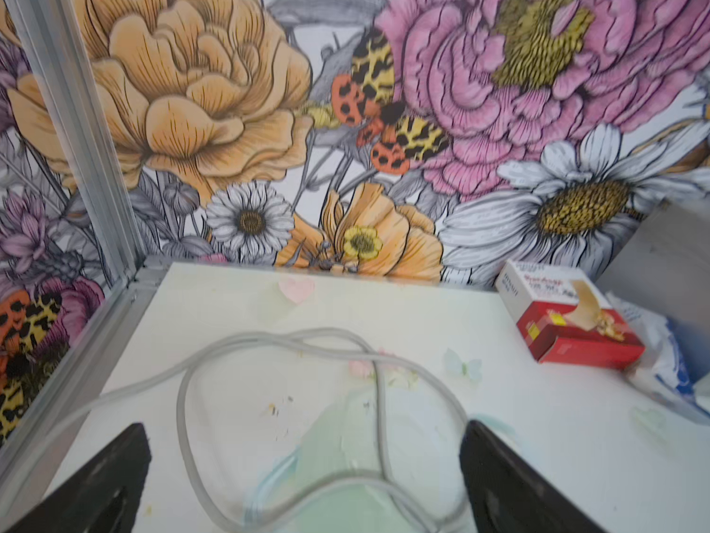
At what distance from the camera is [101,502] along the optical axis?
67 millimetres

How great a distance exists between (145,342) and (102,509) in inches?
12.92

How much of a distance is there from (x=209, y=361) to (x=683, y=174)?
0.615 meters

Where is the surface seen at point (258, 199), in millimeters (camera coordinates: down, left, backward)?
(-88, 137, -427)

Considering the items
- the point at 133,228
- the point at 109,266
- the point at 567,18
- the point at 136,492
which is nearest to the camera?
the point at 136,492

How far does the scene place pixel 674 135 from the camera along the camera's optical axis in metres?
0.428

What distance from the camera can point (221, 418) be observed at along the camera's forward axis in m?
0.300

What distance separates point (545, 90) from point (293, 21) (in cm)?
28.0

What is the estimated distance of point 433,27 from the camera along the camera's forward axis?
33.1 centimetres

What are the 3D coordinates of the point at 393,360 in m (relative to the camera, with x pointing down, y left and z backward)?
(0.102, -0.040, -0.383)

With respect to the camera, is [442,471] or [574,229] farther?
[574,229]

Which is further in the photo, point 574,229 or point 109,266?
point 574,229

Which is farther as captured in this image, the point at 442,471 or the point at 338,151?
the point at 338,151

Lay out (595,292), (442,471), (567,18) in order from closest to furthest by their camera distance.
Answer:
(442,471)
(567,18)
(595,292)

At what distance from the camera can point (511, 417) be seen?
0.371 metres

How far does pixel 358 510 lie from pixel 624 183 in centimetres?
48.2

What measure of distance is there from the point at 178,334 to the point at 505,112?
1.479 feet

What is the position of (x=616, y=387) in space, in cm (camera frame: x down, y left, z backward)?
(13.3, -30.1, -42.8)

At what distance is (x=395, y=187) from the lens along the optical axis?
435 mm

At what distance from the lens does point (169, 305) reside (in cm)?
38.1

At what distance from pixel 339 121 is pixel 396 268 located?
236mm

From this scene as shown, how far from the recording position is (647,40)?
0.361 meters

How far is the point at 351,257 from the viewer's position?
1.644ft
